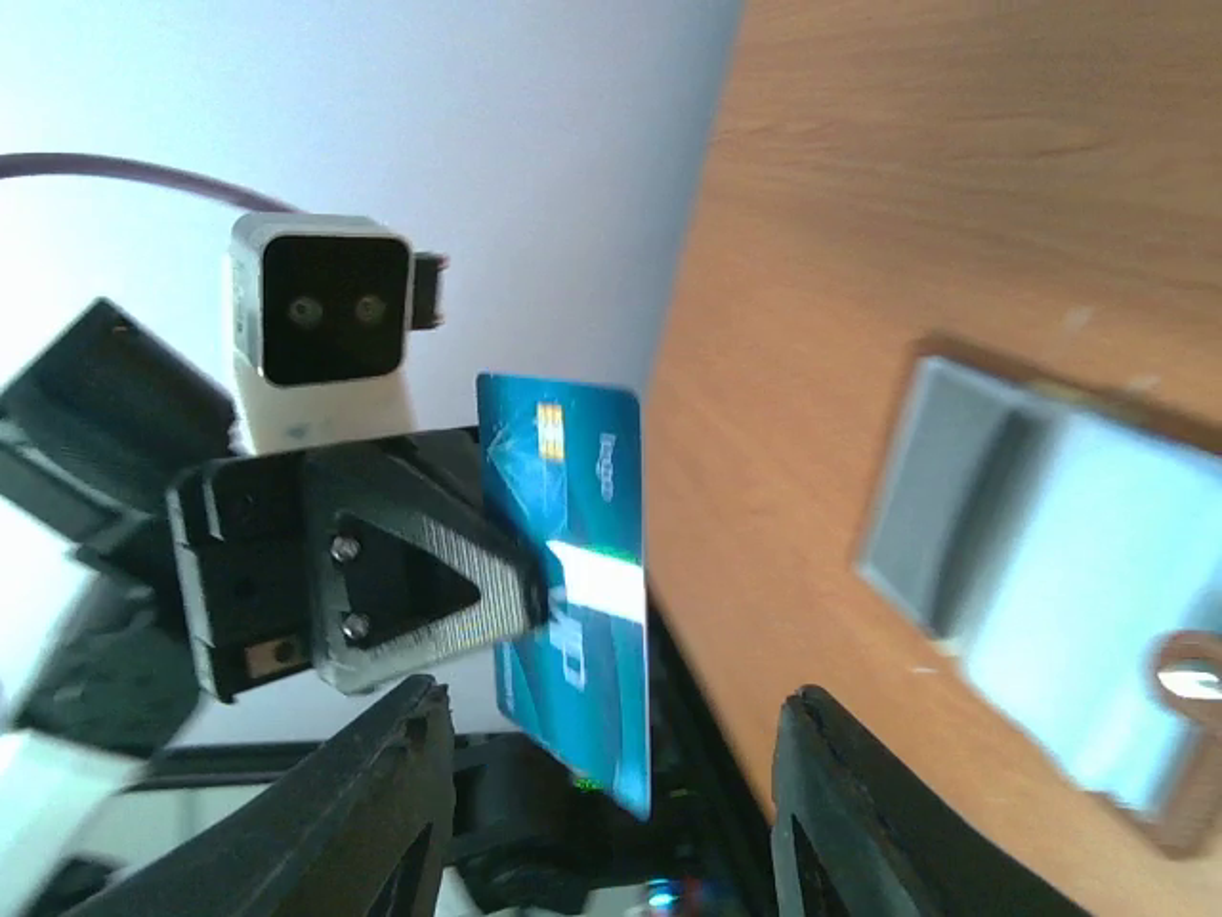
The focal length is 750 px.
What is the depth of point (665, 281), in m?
0.618
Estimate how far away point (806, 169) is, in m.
0.392
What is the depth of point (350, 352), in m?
0.210
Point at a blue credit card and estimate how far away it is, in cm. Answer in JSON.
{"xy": [558, 440], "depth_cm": 14.7}
